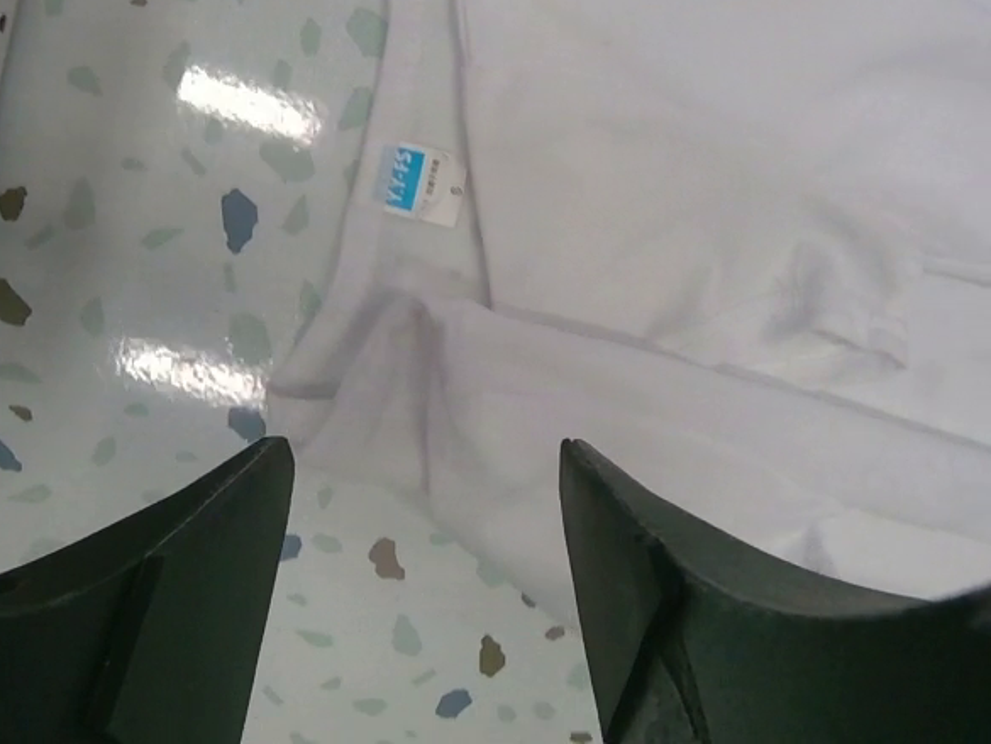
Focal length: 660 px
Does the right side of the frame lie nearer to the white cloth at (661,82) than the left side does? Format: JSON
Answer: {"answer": "yes"}
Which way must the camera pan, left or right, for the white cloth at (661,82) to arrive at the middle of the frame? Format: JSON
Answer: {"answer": "right"}
